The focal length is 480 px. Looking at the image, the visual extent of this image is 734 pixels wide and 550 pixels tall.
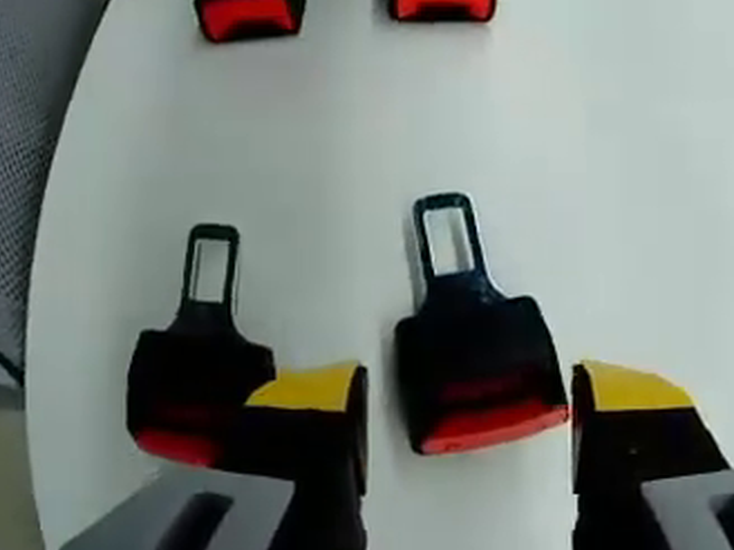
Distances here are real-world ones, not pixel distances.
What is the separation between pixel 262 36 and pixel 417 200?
0.378 ft

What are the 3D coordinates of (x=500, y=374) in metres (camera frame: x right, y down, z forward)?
(0.039, 0.031, 0.138)

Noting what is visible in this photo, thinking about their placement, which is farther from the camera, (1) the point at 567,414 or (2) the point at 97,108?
(2) the point at 97,108

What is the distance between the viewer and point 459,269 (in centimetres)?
17.1

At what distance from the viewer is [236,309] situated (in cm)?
17.4

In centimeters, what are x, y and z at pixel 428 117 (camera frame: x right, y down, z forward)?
(2.5, -6.6, 19.0)

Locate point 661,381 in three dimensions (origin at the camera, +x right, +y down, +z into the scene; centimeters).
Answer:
(6.3, 2.7, 8.9)

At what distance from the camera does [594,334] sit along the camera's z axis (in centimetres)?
16.2

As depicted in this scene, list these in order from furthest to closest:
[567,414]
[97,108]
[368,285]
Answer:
[97,108] > [368,285] > [567,414]

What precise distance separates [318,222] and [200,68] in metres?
0.104

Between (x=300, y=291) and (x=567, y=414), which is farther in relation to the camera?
(x=300, y=291)

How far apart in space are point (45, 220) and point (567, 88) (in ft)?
0.843

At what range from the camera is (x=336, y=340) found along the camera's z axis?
0.556 ft

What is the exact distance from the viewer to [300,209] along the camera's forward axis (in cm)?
18.3

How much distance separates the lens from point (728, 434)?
14.4 cm

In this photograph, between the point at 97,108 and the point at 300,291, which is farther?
the point at 97,108

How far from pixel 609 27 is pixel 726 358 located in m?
0.175

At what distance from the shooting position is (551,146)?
0.182 meters

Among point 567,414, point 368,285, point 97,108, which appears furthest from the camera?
point 97,108

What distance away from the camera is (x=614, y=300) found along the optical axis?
0.537 ft

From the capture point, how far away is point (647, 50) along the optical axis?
0.191 m

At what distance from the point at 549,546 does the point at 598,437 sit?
0.317 feet

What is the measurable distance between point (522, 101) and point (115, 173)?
0.189m
